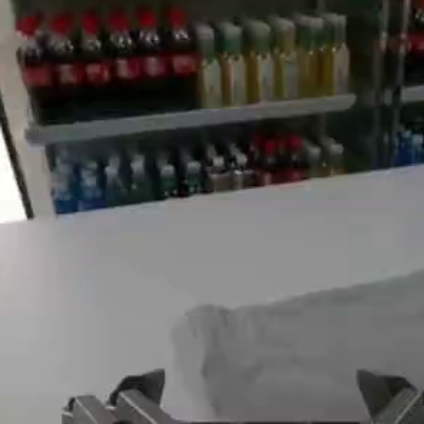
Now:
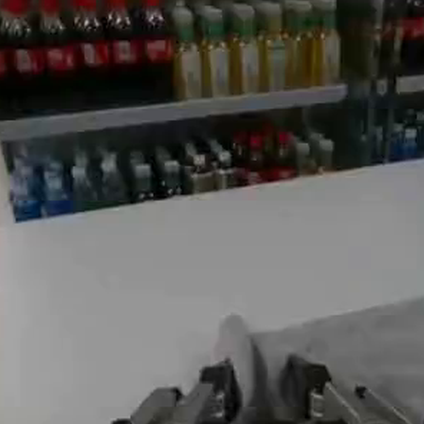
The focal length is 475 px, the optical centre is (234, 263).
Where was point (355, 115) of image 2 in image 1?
[365, 122]
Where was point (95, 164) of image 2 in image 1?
[126, 164]
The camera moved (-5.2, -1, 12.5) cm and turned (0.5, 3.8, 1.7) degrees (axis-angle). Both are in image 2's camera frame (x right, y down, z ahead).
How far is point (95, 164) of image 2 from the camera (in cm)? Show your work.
In image 1: (126, 164)
Lens distortion: small
Corrected for the turn = (126, 164) rotated by (-0.5, -3.8, -1.7) degrees = (90, 170)
Shift in y = 170 - 164 = 6 px, too small to triangulate
Estimated depth ~ 114.3 cm
